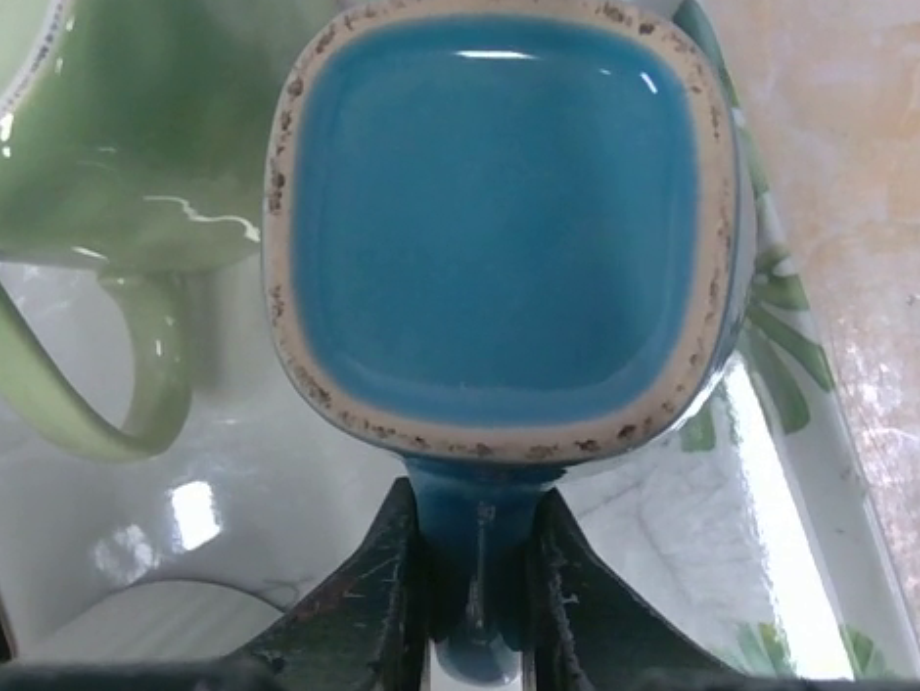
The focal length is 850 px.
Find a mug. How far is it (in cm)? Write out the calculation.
Location: (506, 261)
Edge pixels: (273, 333), (735, 333)
Span in the image = 735 - 273 = 462 px
Real span ≈ 5.0 cm
Depth = focal length * real span / span in the image = 850 * 5.0 / 462 = 9.2 cm
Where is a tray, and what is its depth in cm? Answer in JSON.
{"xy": [731, 521], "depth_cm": 19.5}
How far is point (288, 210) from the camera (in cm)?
9.3
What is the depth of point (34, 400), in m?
0.148
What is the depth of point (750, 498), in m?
0.194
